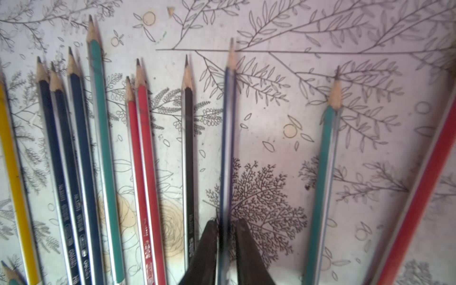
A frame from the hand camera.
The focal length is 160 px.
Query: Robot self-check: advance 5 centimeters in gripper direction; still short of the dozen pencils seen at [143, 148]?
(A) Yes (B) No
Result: B
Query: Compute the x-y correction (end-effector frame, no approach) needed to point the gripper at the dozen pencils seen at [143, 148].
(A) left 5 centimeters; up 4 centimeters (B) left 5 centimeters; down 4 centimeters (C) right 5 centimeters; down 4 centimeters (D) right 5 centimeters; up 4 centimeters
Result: A
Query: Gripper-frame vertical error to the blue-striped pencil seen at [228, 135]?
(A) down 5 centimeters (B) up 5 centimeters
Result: B
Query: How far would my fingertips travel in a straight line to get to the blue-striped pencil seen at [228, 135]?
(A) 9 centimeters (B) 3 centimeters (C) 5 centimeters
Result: C
